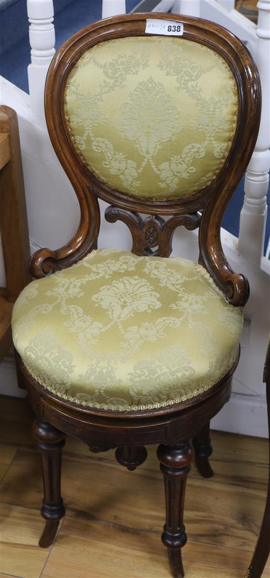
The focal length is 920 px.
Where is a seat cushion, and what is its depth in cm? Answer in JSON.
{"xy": [126, 330], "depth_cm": 179.5}
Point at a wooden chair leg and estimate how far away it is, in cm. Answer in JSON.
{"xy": [49, 478], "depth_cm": 197.0}
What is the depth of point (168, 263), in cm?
199.6
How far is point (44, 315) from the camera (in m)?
1.847
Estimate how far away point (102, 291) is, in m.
1.896
